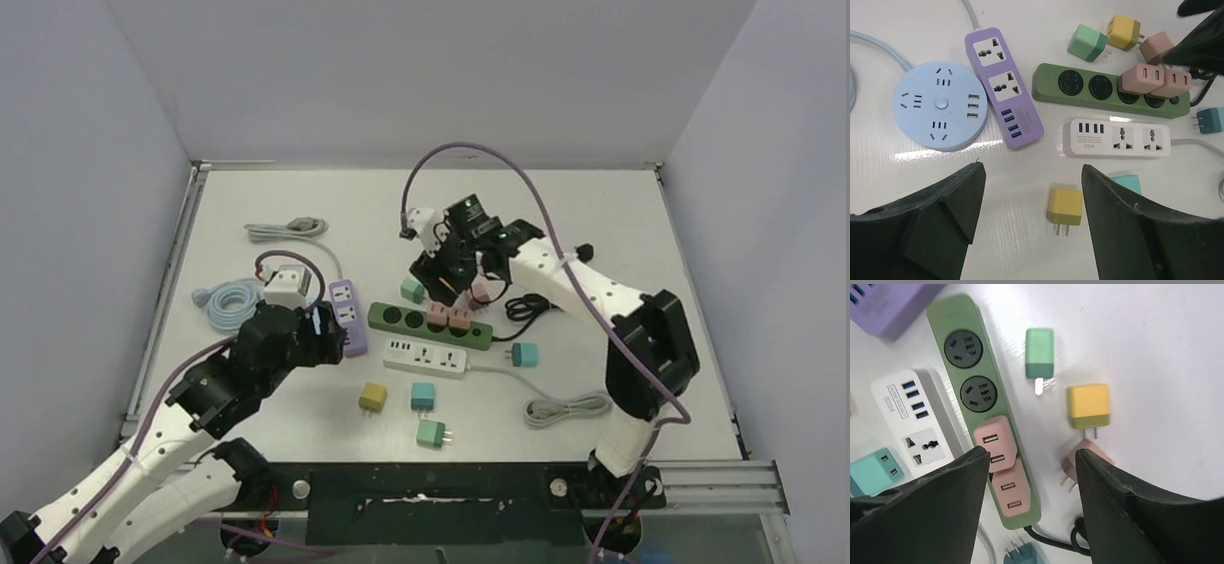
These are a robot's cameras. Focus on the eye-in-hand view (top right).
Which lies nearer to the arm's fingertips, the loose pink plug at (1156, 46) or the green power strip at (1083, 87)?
the green power strip
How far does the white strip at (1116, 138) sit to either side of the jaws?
right 10.9 cm
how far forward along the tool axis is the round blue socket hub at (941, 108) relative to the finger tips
11.8 cm
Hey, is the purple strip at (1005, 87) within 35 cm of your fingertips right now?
yes
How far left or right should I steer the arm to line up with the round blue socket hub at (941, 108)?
left 11.4 cm
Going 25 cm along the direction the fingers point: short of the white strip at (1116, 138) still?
no
